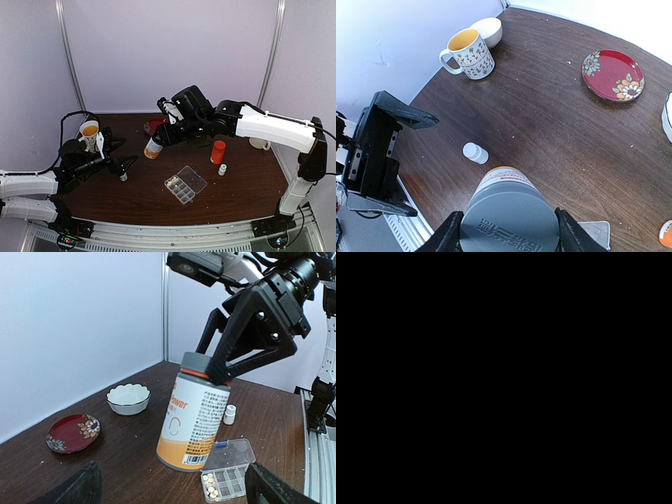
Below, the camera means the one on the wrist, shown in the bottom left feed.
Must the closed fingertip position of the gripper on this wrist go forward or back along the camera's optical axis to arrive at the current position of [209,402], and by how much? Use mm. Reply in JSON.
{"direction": "forward", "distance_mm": 49}

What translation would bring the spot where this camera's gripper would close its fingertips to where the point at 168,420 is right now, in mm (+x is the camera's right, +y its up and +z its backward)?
(-5, 19, -66)

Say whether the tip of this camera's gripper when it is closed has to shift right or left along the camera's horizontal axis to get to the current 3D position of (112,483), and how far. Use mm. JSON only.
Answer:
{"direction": "left", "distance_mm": 120}

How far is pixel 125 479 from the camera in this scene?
31.0cm

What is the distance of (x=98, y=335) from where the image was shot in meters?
0.61

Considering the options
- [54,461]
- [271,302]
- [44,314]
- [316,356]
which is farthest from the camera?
[316,356]

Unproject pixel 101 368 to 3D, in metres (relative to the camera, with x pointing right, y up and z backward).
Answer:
(-0.283, 0.059, -0.662)

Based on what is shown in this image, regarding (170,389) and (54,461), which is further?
(170,389)

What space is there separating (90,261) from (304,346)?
89.9cm

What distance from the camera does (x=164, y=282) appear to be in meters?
0.83

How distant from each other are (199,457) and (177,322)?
2.785 ft

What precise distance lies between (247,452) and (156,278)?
857 mm

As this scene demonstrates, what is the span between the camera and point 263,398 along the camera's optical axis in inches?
23.58

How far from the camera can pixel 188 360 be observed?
0.498 feet

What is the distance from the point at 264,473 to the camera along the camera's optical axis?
0.08 meters

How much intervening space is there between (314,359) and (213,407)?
72.8 cm

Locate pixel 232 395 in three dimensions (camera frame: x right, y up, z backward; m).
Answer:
(0.217, -0.045, -0.616)

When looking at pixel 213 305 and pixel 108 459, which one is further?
pixel 213 305

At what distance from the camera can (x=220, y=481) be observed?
11.70 inches

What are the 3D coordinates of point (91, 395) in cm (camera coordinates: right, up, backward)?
(-30.5, -4.4, -61.1)

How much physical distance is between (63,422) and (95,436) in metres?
0.13

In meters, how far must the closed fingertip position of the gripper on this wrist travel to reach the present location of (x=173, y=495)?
0.24

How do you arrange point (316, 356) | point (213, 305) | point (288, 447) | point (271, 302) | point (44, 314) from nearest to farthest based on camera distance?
point (271, 302), point (288, 447), point (44, 314), point (316, 356), point (213, 305)

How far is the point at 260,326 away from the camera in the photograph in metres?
0.13

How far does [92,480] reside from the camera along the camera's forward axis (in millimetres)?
80

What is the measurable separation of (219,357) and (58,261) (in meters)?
0.60

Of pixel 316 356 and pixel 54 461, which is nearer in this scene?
pixel 54 461
